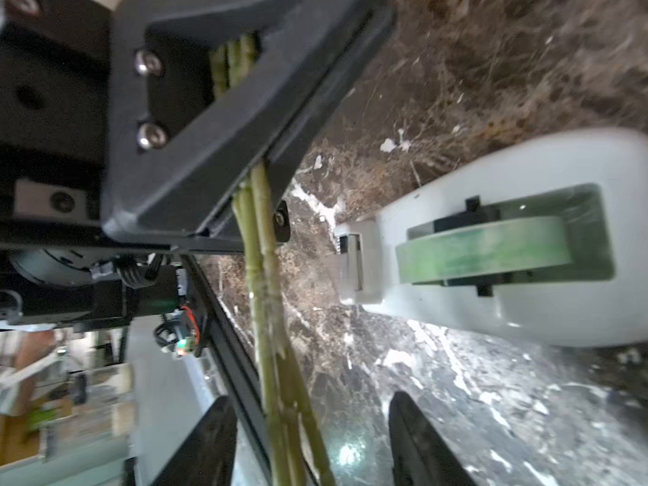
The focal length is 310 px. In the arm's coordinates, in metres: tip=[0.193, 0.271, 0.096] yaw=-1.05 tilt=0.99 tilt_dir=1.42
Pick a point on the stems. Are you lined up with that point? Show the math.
Stems: at (261, 247)
Spot straight below the gripper: (451, 356)
Gap right in the image ≈ 0.005 m (as if seen from straight overhead; perspective puts the point's pixel left of the landing spot)
Gap up in the image ≈ 0.045 m
Image right, in the arm's axes = (cos(yaw), sin(yaw)) = (cos(-1.05), sin(-1.05)) = (0.498, -0.867)
Image up, in the arm's axes = (-sin(yaw), cos(yaw)) = (0.867, 0.498)
Move = gap right × image right + gap up × image up = 0.005 × (0.498, -0.867) + 0.045 × (0.867, 0.498) = (0.042, 0.018) m
Goal = tip + move = (0.193, 0.271) + (0.042, 0.018) = (0.235, 0.289) m
Length of the move = √(0.042² + 0.018²) = 0.046 m
Lined up (within 0.02 m)? 0.046 ≥ 0.02, so no
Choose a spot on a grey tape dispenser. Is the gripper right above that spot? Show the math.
Grey tape dispenser: at (541, 247)
Spot straight below the gripper: (451, 356)
Gap right in the image ≈ 0.053 m
Gap up in the image ≈ 0.046 m
Image right, in the arm's axes = (cos(yaw), sin(yaw)) = (cos(-1.05), sin(-1.05)) = (0.498, -0.867)
Image up, in the arm's axes = (-sin(yaw), cos(yaw)) = (0.867, 0.498)
Move = gap right × image right + gap up × image up = 0.053 × (0.498, -0.867) + 0.046 × (0.867, 0.498) = (0.066, -0.023) m
Goal = tip + move = (0.193, 0.271) + (0.066, -0.023) = (0.259, 0.248) m
Length of the move = √(0.066² + (-0.023)²) = 0.070 m
Lined up (within 0.02 m)? 0.070 ≥ 0.02, so no
